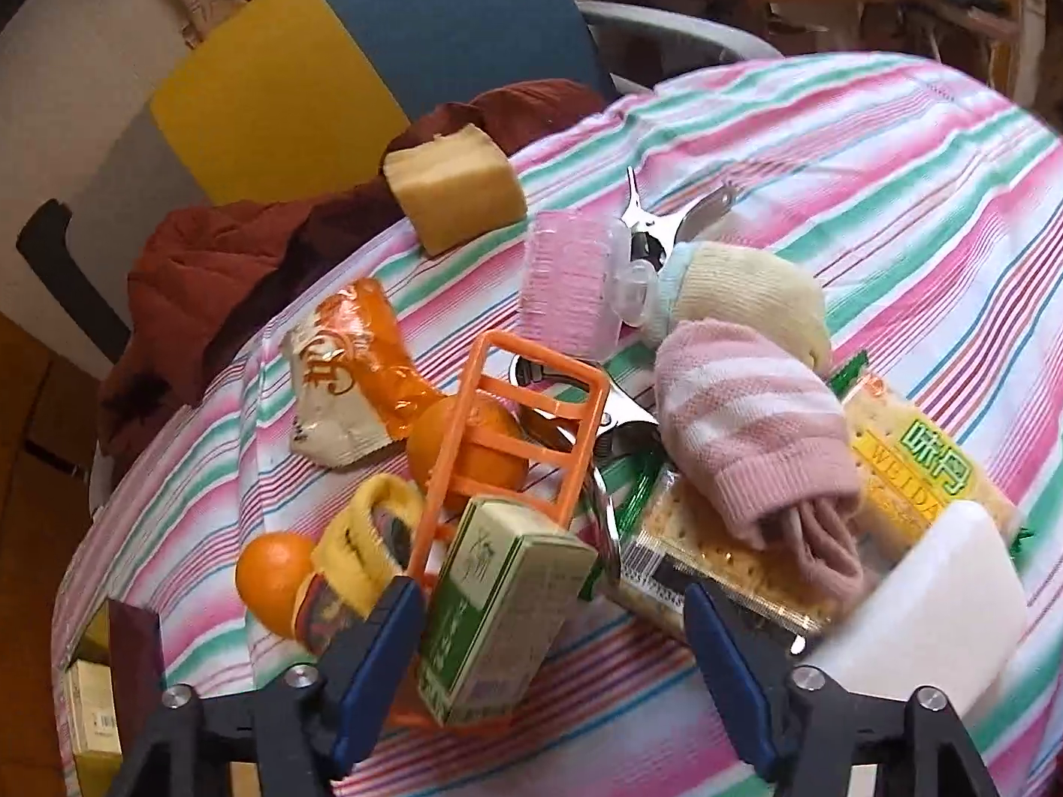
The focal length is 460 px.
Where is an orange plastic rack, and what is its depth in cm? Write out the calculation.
Location: (580, 417)
Endpoints: (439, 452), (579, 494)
Apparent size = √((579 − 439)² + (494 − 452)²) = 146 px
True size ≈ 4.5 cm
Depth = focal length × true size ÷ apparent size = 460 × 4.5 ÷ 146 = 14.2 cm
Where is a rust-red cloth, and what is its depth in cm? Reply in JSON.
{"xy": [216, 271], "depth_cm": 32.6}
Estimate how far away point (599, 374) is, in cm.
15.1
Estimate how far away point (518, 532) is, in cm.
12.0
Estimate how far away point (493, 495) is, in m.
0.14
